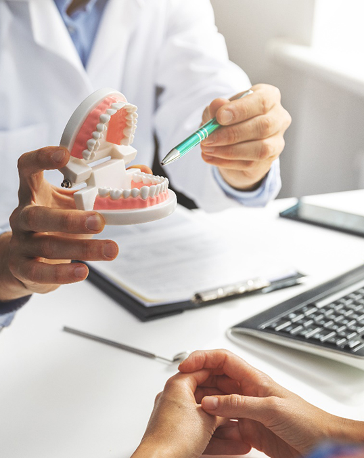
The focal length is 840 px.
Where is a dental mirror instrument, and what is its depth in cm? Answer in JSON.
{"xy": [126, 347], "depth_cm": 80.5}
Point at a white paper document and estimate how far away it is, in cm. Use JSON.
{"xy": [183, 256], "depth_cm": 98.0}
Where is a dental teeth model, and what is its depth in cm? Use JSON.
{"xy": [111, 175], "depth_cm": 68.7}
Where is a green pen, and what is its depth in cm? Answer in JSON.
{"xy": [196, 137], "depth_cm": 75.4}
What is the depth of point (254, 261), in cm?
96.3
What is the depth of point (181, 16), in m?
1.282
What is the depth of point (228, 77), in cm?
116.2
